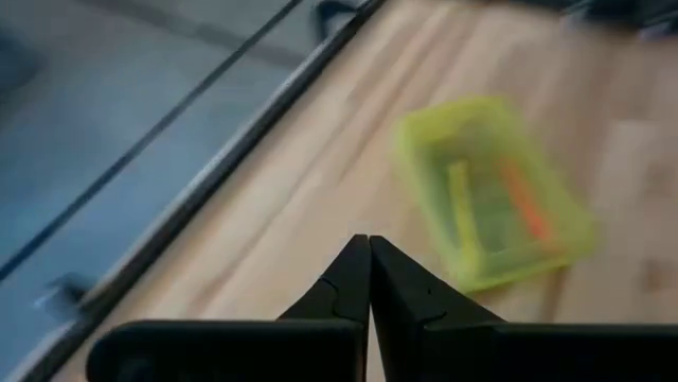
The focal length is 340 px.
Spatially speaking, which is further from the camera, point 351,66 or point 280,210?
point 351,66

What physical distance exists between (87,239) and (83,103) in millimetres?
1032

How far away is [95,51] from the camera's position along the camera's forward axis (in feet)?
7.854

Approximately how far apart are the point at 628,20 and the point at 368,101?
1.328 feet

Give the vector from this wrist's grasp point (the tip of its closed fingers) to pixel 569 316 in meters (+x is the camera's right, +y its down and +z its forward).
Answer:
(0.207, 0.098, 0.214)

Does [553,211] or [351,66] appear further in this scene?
[351,66]

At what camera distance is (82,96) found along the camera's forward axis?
2.140 metres

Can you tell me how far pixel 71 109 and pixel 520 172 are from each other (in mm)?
2548

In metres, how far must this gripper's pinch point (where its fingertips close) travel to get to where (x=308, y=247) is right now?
0.304

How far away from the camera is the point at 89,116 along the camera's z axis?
202.0 centimetres

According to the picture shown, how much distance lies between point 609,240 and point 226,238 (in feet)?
1.414

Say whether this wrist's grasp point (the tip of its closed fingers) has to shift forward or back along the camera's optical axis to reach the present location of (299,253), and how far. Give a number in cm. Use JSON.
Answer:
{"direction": "forward", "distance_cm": 29.5}

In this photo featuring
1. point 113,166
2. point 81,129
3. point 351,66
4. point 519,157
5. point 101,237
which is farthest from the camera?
point 81,129

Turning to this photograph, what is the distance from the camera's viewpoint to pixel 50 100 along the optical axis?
2.159 metres

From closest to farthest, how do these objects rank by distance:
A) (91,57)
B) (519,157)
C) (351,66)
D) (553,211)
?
(553,211), (519,157), (351,66), (91,57)

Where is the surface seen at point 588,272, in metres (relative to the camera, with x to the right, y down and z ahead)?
(0.248, 0.079, 0.341)

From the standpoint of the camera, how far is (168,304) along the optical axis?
39.7 cm

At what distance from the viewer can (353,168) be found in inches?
17.93

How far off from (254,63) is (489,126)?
190.0 centimetres

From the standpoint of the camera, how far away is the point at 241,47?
2.155 m

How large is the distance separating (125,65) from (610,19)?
2596 mm

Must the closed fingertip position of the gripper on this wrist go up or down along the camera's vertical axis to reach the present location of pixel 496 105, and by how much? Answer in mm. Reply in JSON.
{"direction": "up", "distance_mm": 132}

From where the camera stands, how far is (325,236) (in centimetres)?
41.0

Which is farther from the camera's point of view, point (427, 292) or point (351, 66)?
point (351, 66)

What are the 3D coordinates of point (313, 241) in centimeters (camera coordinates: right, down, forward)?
(-3.4, 5.6, 40.9)

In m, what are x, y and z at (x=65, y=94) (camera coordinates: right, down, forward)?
(-1.767, -0.632, 2.172)

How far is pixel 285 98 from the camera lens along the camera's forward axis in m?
0.538
